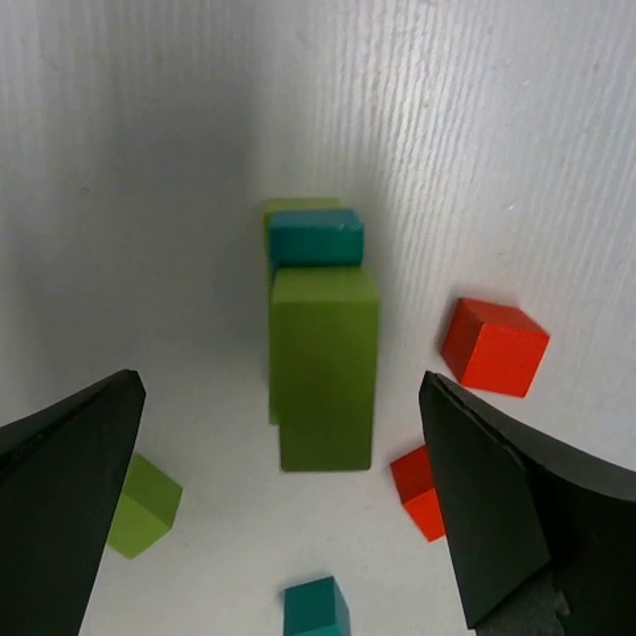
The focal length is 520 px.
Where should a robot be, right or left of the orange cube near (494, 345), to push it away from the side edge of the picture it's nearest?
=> right
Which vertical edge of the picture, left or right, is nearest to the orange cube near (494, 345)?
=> right
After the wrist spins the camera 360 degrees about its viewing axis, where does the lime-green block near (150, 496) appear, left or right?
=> left
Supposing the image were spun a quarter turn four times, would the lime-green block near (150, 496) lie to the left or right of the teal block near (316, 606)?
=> left
